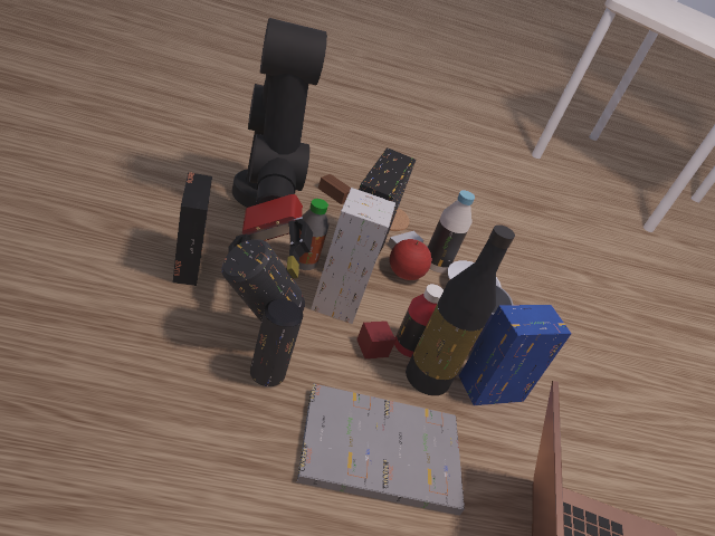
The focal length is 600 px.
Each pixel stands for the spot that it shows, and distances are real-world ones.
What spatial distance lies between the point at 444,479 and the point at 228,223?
0.61m

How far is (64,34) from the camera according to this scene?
1564 millimetres

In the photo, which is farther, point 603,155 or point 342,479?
point 603,155

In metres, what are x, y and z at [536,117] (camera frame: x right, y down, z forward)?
(0.610, -0.511, 2.041)

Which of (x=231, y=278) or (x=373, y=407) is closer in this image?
(x=231, y=278)

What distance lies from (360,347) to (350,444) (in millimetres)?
201

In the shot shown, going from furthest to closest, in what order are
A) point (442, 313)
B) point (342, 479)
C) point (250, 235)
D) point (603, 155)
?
point (603, 155), point (250, 235), point (442, 313), point (342, 479)

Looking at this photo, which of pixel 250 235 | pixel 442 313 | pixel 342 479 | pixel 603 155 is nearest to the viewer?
pixel 342 479

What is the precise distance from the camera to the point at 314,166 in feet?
4.56

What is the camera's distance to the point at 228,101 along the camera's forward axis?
1.52m

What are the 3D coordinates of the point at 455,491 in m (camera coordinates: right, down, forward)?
(0.131, 0.300, 0.804)

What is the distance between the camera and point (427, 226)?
1.33 metres

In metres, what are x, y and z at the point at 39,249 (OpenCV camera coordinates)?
(-0.508, -0.029, 0.959)

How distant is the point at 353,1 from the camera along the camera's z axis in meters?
2.52

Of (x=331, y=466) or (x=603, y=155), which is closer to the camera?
(x=331, y=466)

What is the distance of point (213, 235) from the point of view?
1104 mm

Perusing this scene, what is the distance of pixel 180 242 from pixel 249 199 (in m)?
0.27

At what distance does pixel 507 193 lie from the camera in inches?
61.06

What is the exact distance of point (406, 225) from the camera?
129.9 cm

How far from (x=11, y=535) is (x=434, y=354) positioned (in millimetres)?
569

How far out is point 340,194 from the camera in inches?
50.77

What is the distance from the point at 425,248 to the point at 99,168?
25.53 inches

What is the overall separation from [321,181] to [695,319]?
882mm
